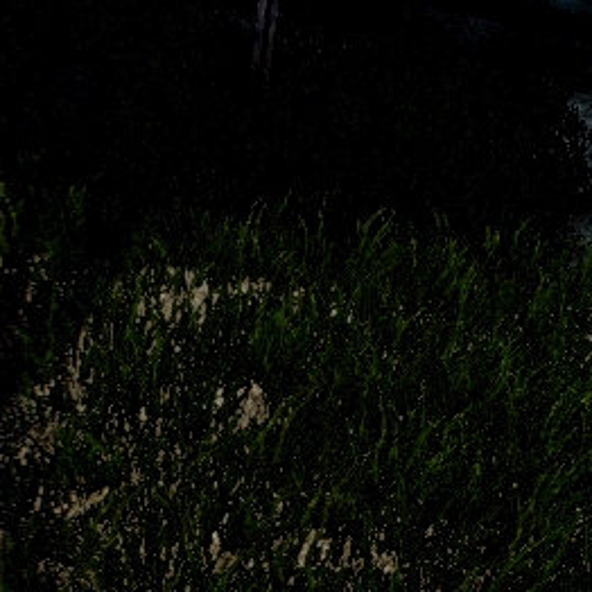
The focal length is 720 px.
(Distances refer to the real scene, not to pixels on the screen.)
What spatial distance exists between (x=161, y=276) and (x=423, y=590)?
114 inches

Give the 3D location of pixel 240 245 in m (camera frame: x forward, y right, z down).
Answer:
(5.51, -0.36, -0.35)

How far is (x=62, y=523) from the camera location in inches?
138

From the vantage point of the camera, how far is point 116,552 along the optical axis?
11.5ft

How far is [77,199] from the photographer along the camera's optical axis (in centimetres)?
634

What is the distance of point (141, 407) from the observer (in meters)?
4.16

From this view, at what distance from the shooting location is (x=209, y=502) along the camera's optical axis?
357 cm

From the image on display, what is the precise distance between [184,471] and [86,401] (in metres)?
0.90

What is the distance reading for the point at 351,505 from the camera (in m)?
3.79

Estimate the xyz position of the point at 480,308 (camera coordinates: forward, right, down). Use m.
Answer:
(5.53, 1.46, 0.11)

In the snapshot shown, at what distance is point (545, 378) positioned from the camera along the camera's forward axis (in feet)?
14.9

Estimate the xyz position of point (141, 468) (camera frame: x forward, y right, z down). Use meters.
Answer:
(4.09, -0.80, 0.95)

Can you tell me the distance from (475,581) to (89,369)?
2552 millimetres

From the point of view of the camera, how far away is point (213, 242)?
17.5 feet

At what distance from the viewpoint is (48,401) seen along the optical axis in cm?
426
